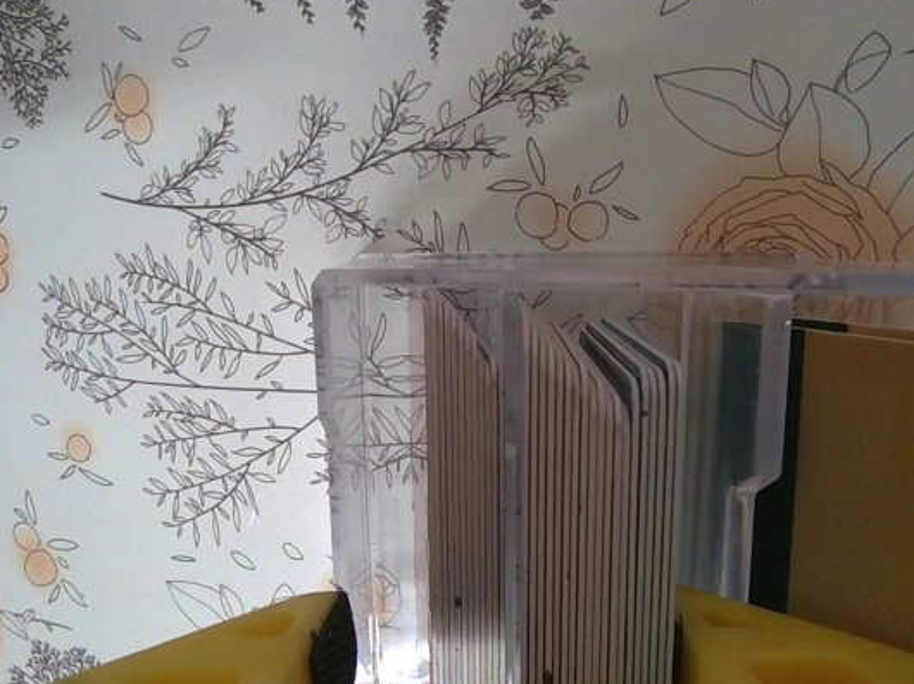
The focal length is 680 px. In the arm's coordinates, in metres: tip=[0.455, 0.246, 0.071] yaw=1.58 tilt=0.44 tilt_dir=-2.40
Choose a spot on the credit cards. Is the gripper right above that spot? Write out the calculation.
Credit cards: pixel (587, 521)
Going straight down, the gripper lands at: (496, 619)
Offset right in the image ~ 0.016 m
Offset up in the image ~ 0.021 m
Image right, in the arm's axes = (cos(yaw), sin(yaw)) = (cos(1.58), sin(1.58)) = (-0.009, 1.000)
Image up, in the arm's axes = (-sin(yaw), cos(yaw)) = (-1.000, -0.009)
Move = offset right * image right + offset up * image up = 0.016 * (-0.009, 1.000) + 0.021 * (-1.000, -0.009) = (-0.021, 0.016) m
Goal = tip + move = (0.455, 0.246) + (-0.021, 0.016) = (0.434, 0.262) m
Length of the move = sqrt((-0.021)**2 + 0.016**2) = 0.026 m
Lined up (within 0.02 m)? 0.026 >= 0.02, so no
